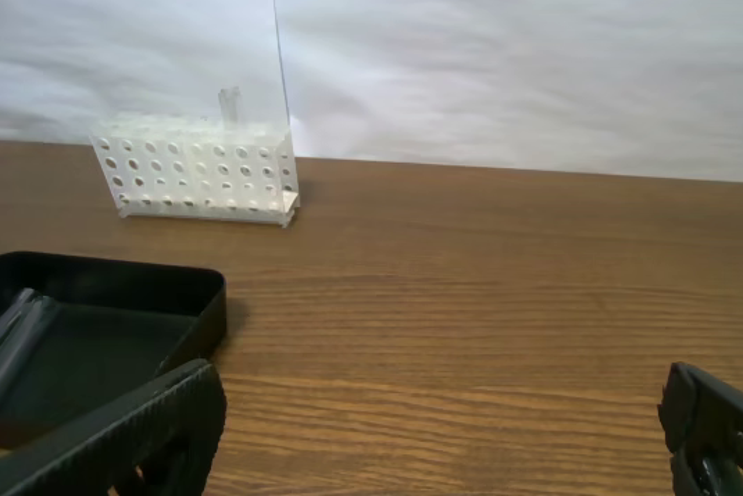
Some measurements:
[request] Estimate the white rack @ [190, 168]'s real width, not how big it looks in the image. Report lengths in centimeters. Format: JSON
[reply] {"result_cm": 10.1}
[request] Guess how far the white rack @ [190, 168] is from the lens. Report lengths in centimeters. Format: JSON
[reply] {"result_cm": 44.8}
